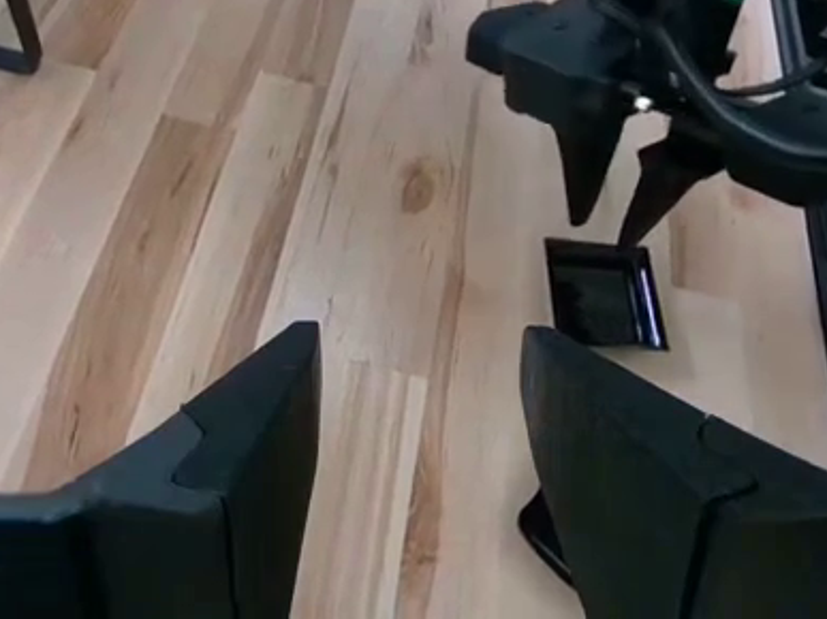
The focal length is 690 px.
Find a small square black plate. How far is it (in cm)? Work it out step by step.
Position in the image: (605, 297)
Endpoints: (552, 292), (656, 296)
Apparent size = sqrt((656 - 552)^2 + (296 - 292)^2) = 104 px
Real size ≈ 6.0 cm
Distance = focal length * real size / apparent size = 690 * 6.0 / 104 = 39.8 cm
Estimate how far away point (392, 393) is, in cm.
34.1
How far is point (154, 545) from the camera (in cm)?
4.1
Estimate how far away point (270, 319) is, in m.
0.35
